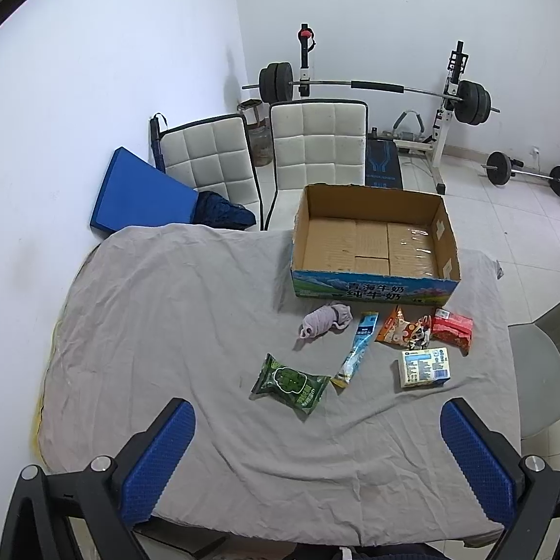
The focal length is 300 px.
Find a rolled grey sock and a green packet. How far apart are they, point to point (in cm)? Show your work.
Rolled grey sock: at (325, 320), depth ~ 57.3 cm
Green packet: at (290, 382), depth ~ 50.8 cm
Offset across the image ~ 12.3 cm
Depth offset = 57.3 - 50.8 = 6.5 cm
Distance = sqrt(offset across the image**2 + depth offset**2) = sqrt(12.3**2 + 6.5**2) = 13.9 cm
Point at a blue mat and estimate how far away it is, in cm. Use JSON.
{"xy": [140, 191], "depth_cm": 82.1}
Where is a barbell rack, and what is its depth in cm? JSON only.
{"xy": [374, 87], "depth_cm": 143.4}
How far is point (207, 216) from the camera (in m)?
1.068
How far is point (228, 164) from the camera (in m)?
1.055
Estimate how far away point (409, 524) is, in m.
0.404
